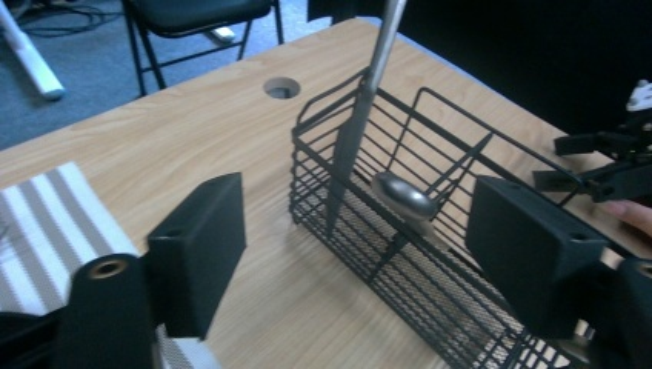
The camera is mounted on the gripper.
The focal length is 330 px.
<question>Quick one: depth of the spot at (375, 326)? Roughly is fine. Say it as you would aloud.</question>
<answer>two hundred sixty-nine millimetres</answer>
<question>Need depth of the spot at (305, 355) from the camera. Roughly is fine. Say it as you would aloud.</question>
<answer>two hundred fifty-one millimetres</answer>
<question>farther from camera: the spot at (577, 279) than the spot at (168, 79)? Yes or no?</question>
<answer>no</answer>
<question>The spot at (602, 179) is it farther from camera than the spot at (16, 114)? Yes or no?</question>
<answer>no</answer>
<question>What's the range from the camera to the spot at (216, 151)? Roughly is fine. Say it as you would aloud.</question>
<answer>three hundred sixty-seven millimetres</answer>
